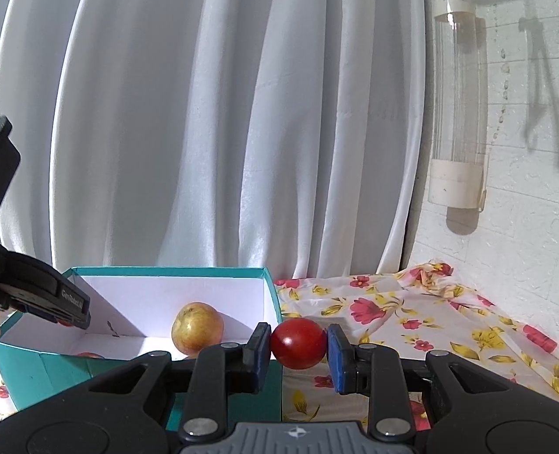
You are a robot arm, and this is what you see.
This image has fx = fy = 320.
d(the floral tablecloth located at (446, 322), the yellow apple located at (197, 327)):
39.8 centimetres
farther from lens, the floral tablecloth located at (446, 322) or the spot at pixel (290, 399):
the floral tablecloth located at (446, 322)
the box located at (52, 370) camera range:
20.6 centimetres
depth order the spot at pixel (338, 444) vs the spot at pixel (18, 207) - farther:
the spot at pixel (18, 207)
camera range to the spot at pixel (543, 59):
34.6 centimetres
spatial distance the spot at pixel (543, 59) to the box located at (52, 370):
74.4 centimetres
